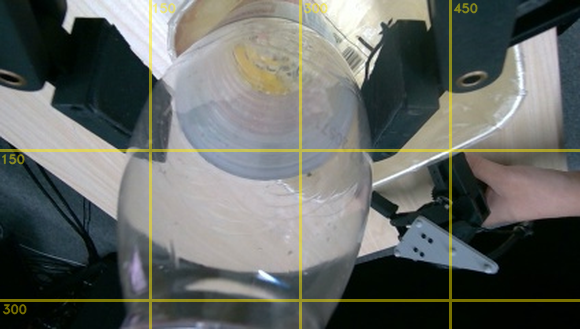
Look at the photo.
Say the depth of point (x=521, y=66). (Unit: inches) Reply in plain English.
It's roughly 6 inches from the lens.

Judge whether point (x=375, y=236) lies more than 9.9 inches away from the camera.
yes

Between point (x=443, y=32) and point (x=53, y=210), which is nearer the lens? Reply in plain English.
That's point (x=443, y=32).

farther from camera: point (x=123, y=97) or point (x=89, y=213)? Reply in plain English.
Point (x=89, y=213) is further.

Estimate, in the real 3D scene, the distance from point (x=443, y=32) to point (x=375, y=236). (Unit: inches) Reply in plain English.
~18 inches

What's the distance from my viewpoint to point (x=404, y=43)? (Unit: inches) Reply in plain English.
The depth is 3 inches.

